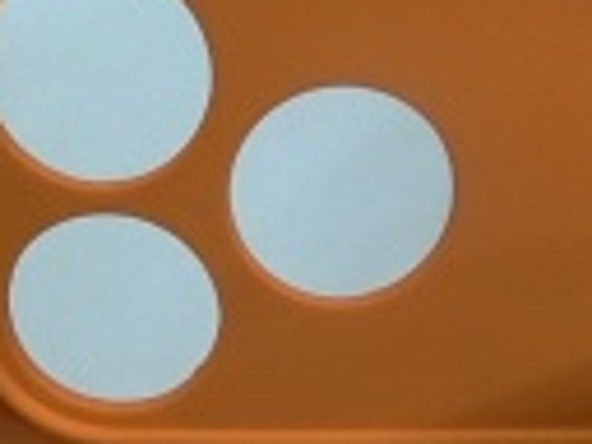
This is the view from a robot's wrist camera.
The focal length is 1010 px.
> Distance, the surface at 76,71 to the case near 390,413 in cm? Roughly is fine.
24 centimeters
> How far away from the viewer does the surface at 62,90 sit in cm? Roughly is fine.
29 centimeters
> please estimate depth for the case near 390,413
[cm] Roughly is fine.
8 centimeters
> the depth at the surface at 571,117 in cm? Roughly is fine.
7 centimeters
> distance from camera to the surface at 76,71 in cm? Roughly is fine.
29 centimeters
